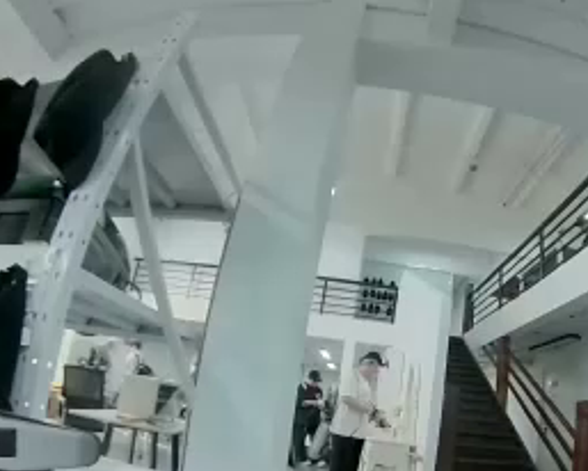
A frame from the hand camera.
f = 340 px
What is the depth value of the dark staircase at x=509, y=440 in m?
2.86m
